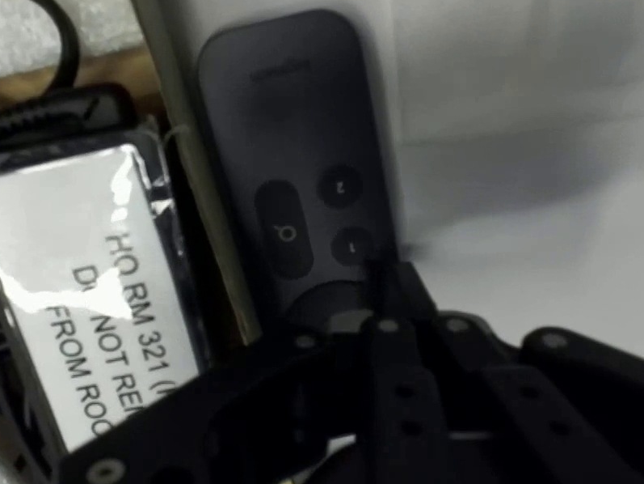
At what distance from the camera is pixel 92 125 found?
130 millimetres

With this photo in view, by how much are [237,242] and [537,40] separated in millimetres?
101

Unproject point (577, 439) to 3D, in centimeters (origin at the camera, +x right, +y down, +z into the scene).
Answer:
(3.7, 2.8, 8.9)

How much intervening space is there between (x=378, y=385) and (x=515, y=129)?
10.6 centimetres

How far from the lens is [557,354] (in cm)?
12.0

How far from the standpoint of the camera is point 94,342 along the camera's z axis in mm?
135

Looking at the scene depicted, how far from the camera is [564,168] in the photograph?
184 mm

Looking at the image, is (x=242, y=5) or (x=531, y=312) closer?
(x=242, y=5)

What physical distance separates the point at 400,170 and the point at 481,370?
0.09 meters

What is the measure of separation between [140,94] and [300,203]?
5.5 centimetres

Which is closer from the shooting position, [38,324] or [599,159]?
[38,324]

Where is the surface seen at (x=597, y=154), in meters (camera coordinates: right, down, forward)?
(0.082, -0.026, 0.183)

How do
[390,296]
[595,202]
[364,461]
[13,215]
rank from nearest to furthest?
[364,461] → [13,215] → [390,296] → [595,202]

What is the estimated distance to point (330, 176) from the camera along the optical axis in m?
0.17

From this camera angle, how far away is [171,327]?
137 millimetres

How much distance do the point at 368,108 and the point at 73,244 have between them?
8.7cm

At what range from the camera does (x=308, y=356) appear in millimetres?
115

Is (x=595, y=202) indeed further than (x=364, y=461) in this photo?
Yes

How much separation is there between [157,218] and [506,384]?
0.08 metres

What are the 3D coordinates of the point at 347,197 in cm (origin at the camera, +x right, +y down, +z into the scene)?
(0.7, -1.3, 17.6)

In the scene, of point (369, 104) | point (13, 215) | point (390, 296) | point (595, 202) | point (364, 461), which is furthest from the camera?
point (595, 202)

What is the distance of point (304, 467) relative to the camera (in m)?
0.12

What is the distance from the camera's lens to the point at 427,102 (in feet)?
0.56
